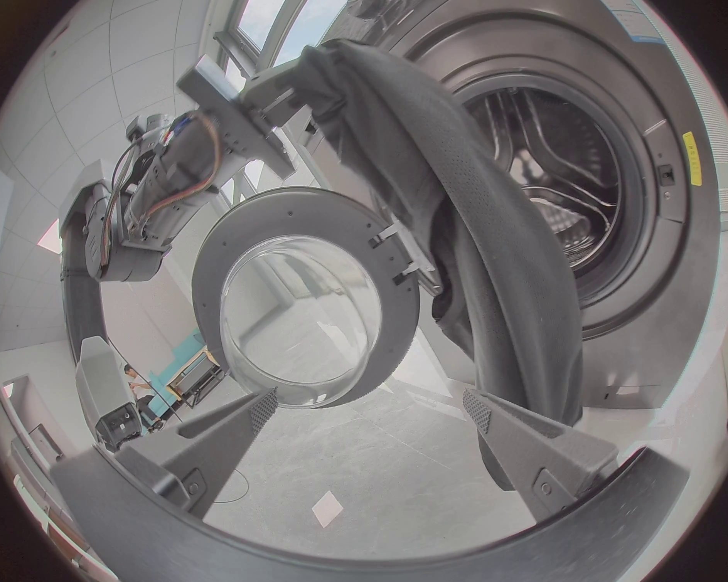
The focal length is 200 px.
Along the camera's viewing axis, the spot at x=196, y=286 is 0.310 meters out.
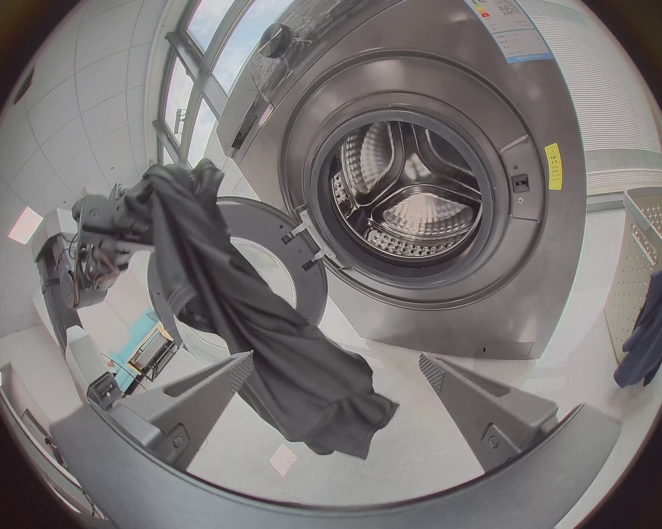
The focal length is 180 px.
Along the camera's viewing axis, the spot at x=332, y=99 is 0.197 meters out.
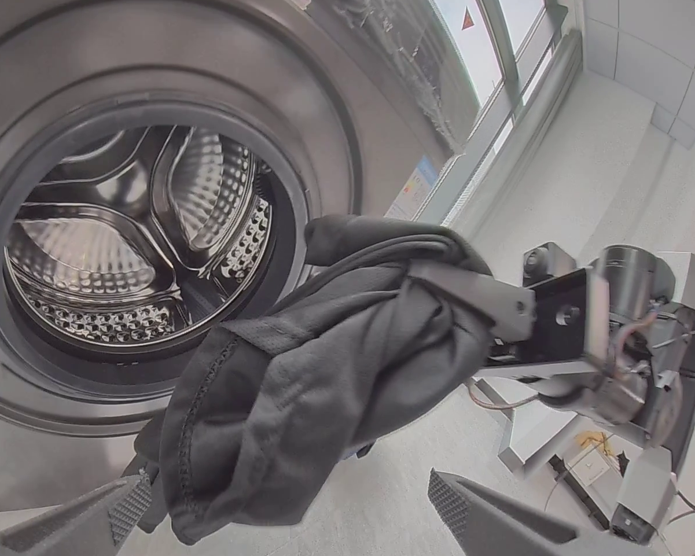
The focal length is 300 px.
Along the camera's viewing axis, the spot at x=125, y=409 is 0.275 meters out.
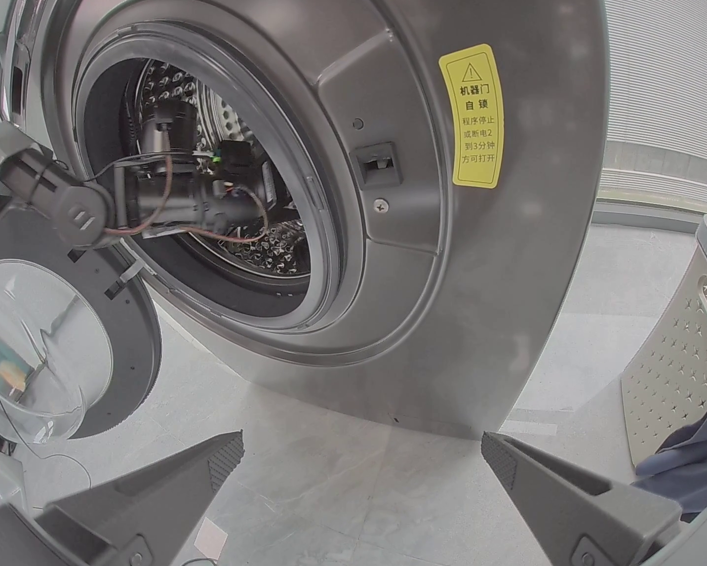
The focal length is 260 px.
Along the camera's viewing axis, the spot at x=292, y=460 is 0.450 meters out.
